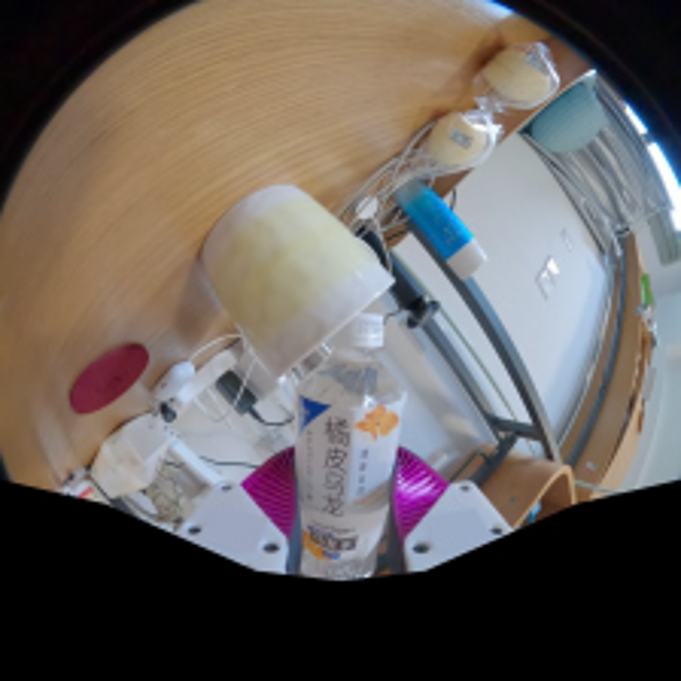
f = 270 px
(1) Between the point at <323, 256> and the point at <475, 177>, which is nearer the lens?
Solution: point at <323, 256>
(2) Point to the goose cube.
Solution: not found
